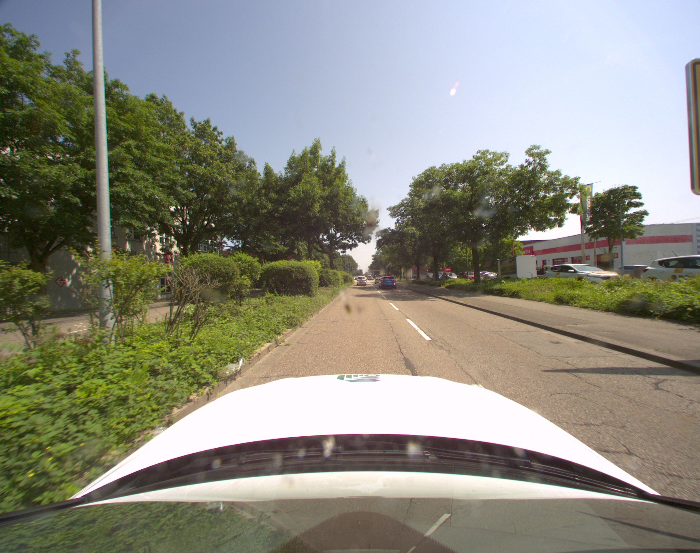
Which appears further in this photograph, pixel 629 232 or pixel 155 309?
pixel 629 232

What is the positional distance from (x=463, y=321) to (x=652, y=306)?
5101 mm

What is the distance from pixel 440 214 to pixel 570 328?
1366cm

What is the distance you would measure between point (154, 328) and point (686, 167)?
9597 millimetres

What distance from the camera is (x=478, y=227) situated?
21845mm

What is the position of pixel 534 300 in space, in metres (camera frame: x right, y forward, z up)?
(8.55, 12.49, -1.18)

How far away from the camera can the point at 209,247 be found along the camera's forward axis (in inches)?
1684

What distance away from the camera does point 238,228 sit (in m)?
37.4

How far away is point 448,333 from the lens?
22.6 ft

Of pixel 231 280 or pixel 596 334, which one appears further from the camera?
pixel 231 280

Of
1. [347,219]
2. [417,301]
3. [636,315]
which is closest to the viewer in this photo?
[636,315]

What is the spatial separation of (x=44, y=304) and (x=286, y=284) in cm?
908

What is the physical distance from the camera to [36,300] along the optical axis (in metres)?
4.05

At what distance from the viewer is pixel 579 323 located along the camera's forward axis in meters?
7.35

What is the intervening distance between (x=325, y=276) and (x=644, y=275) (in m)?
21.9

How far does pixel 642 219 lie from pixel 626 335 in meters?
28.4

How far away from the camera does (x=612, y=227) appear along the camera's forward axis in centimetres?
2423

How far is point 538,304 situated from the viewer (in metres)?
11.0

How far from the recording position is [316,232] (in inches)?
741

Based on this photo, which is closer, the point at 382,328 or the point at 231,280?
the point at 382,328

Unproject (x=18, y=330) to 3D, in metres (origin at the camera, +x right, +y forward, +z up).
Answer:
(-5.11, 3.98, -0.83)

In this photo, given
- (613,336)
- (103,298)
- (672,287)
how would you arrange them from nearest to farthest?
(103,298) < (613,336) < (672,287)

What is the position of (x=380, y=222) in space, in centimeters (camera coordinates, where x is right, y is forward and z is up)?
(331, 3445, 681)
